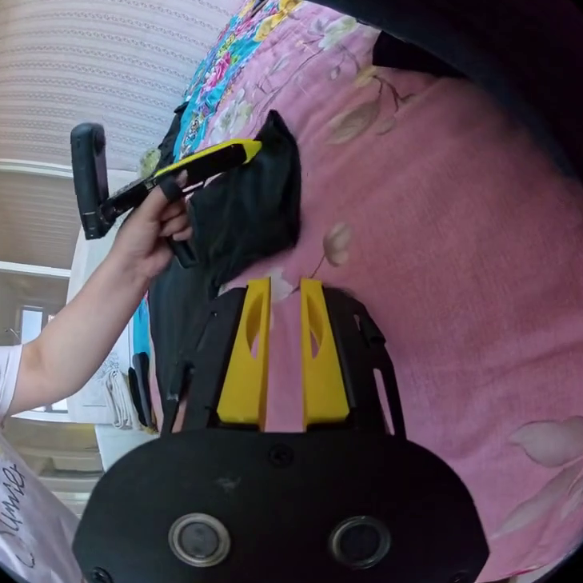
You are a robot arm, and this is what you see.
Along the camera's viewing axis, point [260, 83] is 10.5 inches out.
From where the picture was taken, point [444, 194] is about 4.0 inches away.
Taking depth into account, point [332, 398] and point [444, 194] are 4.7 inches apart.
Looking through the camera, point [297, 105] is about 7.8 inches away.
By my estimate, point [473, 376] is 3.5 inches from the camera.
From where the picture was taken, point [312, 267] is about 7.0 inches away.
Straight-line distance, point [297, 105] to point [473, 376]: 11.2 inches.
